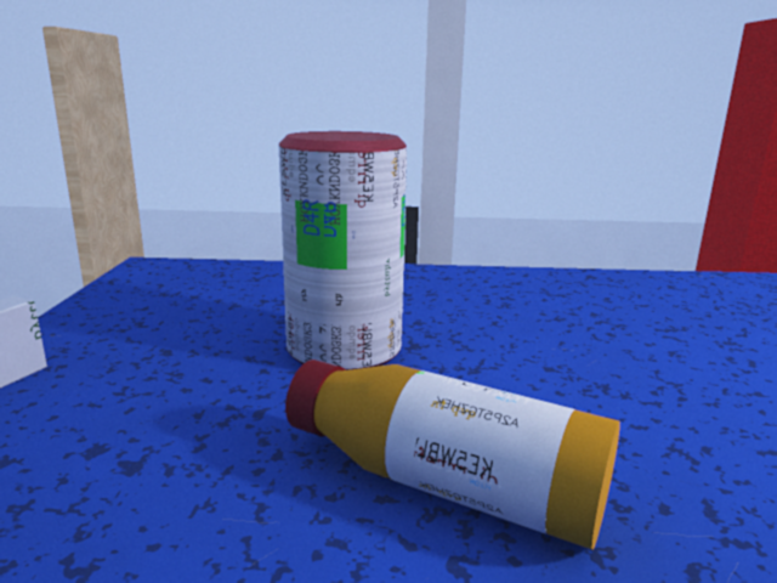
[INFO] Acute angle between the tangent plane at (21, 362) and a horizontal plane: 90 degrees
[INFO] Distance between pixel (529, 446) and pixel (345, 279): 5.4 inches
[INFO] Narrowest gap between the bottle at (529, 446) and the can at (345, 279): 1.7 inches
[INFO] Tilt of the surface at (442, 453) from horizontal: 72 degrees
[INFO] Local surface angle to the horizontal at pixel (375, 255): 90 degrees
